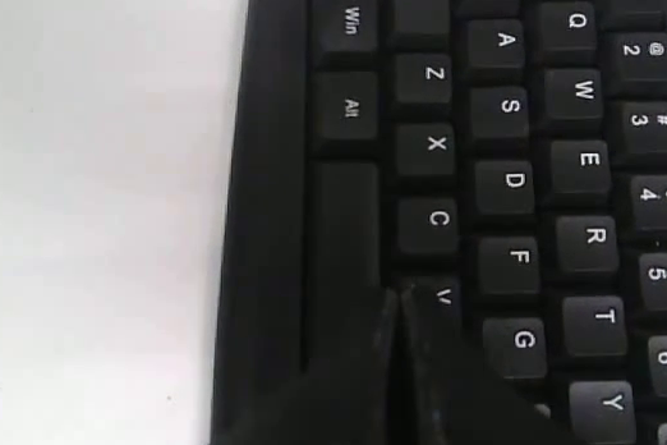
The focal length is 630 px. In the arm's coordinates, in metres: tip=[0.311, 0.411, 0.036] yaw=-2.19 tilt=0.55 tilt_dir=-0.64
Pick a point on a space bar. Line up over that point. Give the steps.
Space bar: at (346, 253)
Spot straight below the gripper: (393, 357)
Offset right in the image ≈ -0.011 m
Offset up in the image ≈ 0.023 m
Image right, in the arm's axes = (cos(yaw), sin(yaw)) = (cos(-2.19), sin(-2.19)) = (-0.580, -0.814)
Image up, in the arm's axes = (-sin(yaw), cos(yaw)) = (0.814, -0.580)
Move = offset right × image right + offset up × image up = -0.011 × (-0.580, -0.814) + 0.023 × (0.814, -0.580) = (0.025, -0.004) m
New position = tip + move = (0.311, 0.411) + (0.025, -0.004) = (0.336, 0.407) m
Length of the move = √(0.025² + (-0.004)²) = 0.025 m
Lined up before the move (within 0.02 m)? 0.025 ≥ 0.02, so no
